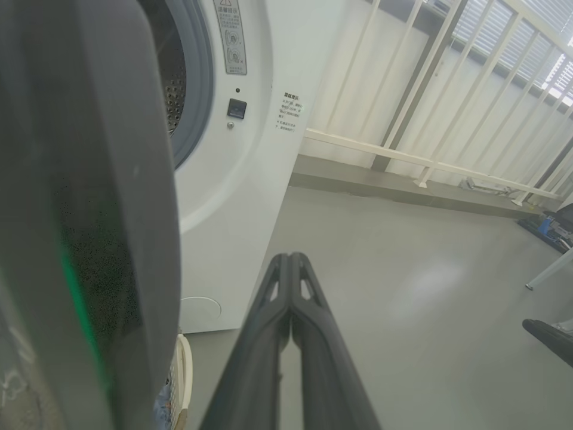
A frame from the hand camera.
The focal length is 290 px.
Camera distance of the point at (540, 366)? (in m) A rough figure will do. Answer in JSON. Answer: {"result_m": 0.82}
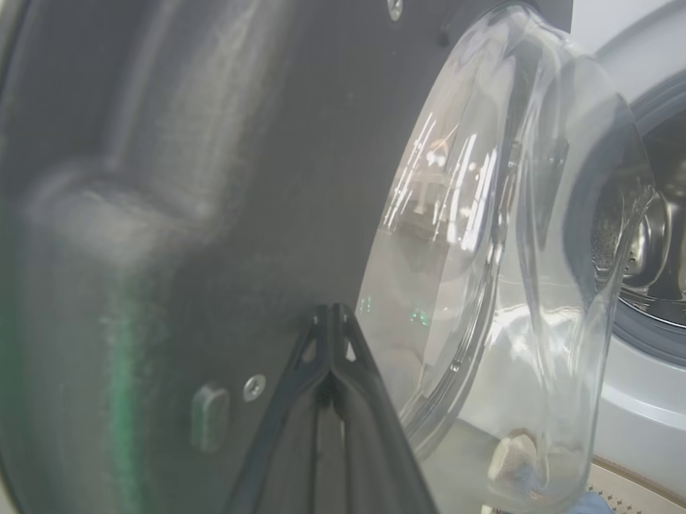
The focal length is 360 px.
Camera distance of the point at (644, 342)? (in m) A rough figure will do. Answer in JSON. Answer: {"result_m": 0.42}
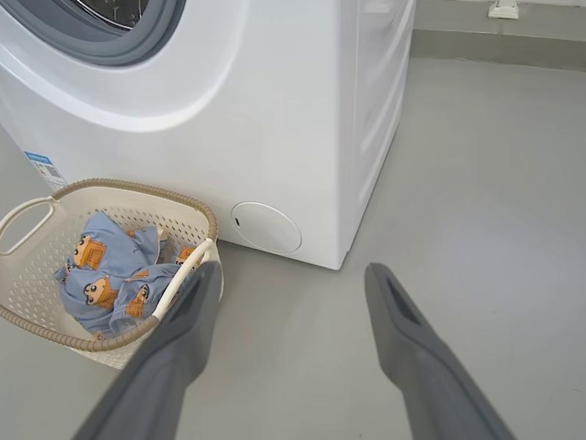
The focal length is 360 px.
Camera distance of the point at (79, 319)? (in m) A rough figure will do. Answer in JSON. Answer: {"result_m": 0.47}
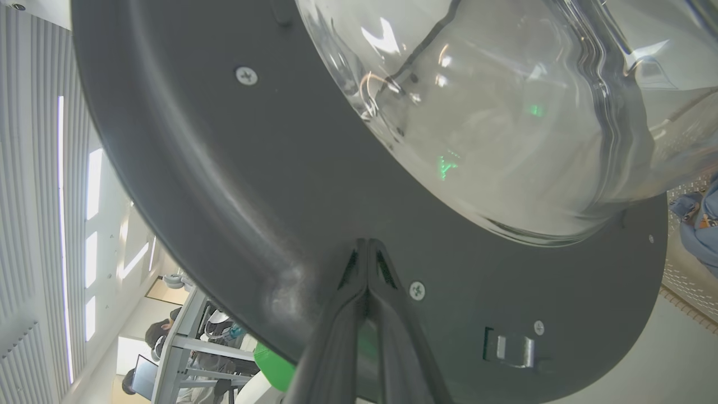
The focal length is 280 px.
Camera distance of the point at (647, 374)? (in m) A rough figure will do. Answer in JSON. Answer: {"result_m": 0.36}
